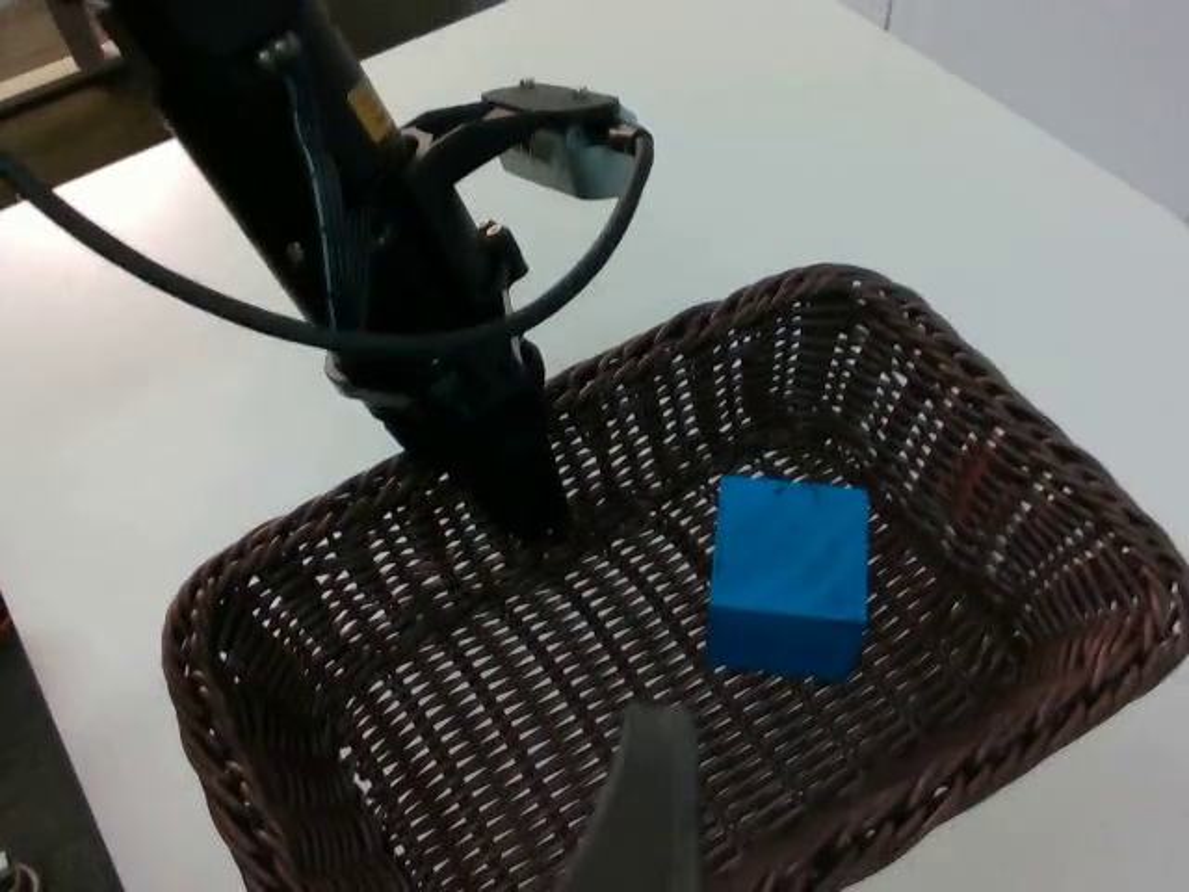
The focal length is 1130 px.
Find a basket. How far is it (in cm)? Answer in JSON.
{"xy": [402, 682], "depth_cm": 50.3}
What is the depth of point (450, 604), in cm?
51.5
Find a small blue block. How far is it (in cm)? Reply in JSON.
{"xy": [799, 621], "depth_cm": 44.1}
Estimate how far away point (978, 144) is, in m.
0.766
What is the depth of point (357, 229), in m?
0.329
